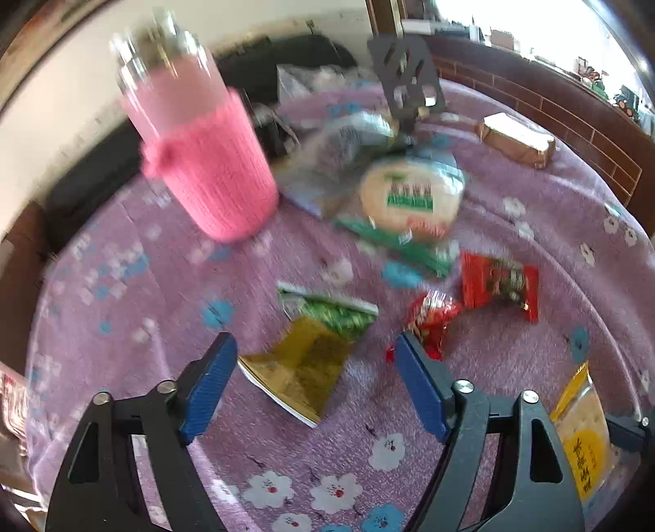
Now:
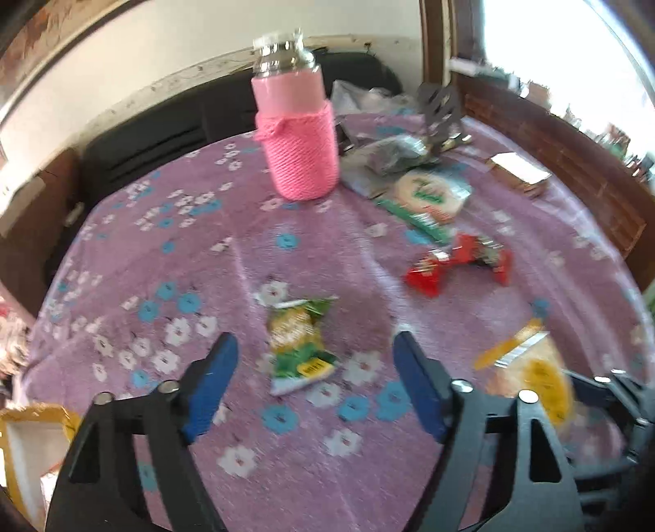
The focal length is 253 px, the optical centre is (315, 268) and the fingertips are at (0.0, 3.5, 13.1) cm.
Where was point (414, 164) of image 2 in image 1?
[381, 151]
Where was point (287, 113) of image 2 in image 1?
[170, 136]
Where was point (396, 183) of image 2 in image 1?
[360, 186]
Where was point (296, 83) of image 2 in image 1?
[172, 88]
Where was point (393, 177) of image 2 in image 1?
[355, 177]
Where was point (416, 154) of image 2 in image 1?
[380, 138]
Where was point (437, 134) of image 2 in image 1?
[405, 105]
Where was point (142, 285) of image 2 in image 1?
[92, 380]
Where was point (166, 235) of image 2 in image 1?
[103, 312]
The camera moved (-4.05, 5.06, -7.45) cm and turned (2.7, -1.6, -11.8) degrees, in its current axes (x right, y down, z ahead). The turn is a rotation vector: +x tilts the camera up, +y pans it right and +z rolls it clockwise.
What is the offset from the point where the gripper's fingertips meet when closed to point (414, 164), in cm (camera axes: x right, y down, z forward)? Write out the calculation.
In image 1: (381, 151)
Lens distortion: too large to triangulate
Estimated depth ≈ 28.3 cm
Right of the camera ≈ 12.5 cm
Down from the camera ≈ -13.1 cm
Offset = (right, down, depth) - fingertips = (12.5, -13.1, 28.3) - (0.0, 3.5, 13.1) = (12.5, -16.6, 15.2) cm
Is that point where the fingertips would close? no
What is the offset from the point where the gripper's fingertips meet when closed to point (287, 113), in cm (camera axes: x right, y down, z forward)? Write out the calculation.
In image 1: (170, 136)
Lens distortion: too large to triangulate
Estimated depth ≈ 20.1 cm
Right of the camera ≈ -2.5 cm
Down from the camera ≈ -14.2 cm
Offset = (right, down, depth) - fingertips = (-2.5, -14.2, 20.1) - (0.0, 3.5, 13.1) = (-2.5, -17.7, 7.0) cm
Is that point where the fingertips would close? no
